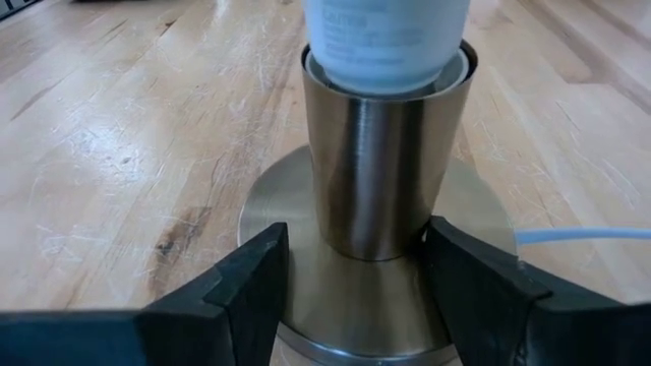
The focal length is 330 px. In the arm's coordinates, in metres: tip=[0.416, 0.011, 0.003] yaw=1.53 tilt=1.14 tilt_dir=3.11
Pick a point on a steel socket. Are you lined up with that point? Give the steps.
Steel socket: at (385, 162)
Where the gripper would land if lowered vertically: (355, 239)
Offset right in the image ≈ 0.006 m
Offset up in the image ≈ -0.004 m
Image right, in the arm's axes = (cos(yaw), sin(yaw)) = (cos(1.53), sin(1.53)) = (0.041, 0.999)
Image up, in the arm's axes = (-sin(yaw), cos(yaw)) = (-0.999, 0.041)
Move = offset right * image right + offset up * image up = 0.006 * (0.041, 0.999) + (-0.004) * (-0.999, 0.041) = (0.004, 0.006) m
Goal = tip + move = (0.416, 0.011) + (0.004, 0.006) = (0.420, 0.017) m
Length of the move = sqrt(0.004^2 + 0.006^2) = 0.007 m
Lined up (within 0.02 m)? 0.007 < 0.02, so yes
